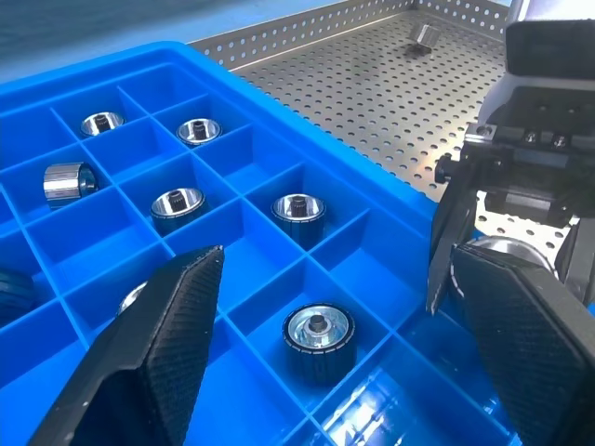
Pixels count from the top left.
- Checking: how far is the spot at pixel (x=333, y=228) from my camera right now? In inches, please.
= 9.1
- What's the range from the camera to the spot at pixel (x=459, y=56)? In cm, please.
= 45.2
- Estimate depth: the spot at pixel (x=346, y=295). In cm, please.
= 17.2
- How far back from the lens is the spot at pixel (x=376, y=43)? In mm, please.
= 470
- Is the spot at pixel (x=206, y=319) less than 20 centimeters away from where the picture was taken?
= Yes.
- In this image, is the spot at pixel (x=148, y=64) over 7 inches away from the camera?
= Yes.
